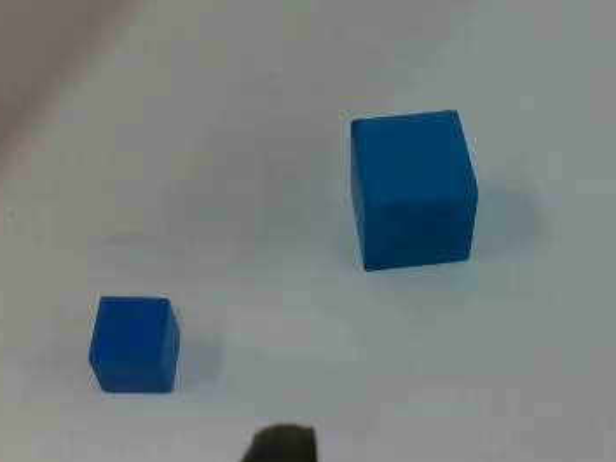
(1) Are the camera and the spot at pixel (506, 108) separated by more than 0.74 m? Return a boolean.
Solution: false
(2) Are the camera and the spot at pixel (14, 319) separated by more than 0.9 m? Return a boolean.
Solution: false
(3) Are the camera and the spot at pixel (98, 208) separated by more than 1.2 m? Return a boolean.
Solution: false
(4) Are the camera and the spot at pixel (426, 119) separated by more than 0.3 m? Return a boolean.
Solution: true
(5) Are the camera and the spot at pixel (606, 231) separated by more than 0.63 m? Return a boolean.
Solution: false
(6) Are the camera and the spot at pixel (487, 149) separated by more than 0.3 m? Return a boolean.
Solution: true
